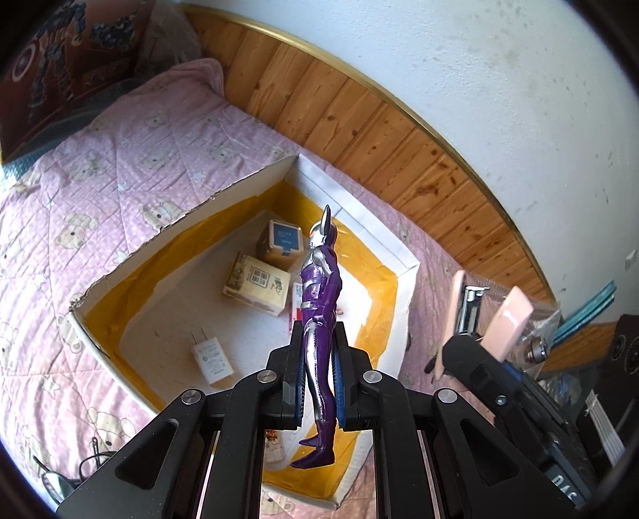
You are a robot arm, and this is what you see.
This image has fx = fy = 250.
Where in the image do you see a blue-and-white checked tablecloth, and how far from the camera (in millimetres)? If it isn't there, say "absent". absent
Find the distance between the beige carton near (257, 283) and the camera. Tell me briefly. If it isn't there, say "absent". Approximately 280 millimetres.
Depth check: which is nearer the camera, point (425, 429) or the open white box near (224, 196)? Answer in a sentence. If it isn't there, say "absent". Point (425, 429) is nearer the lens.
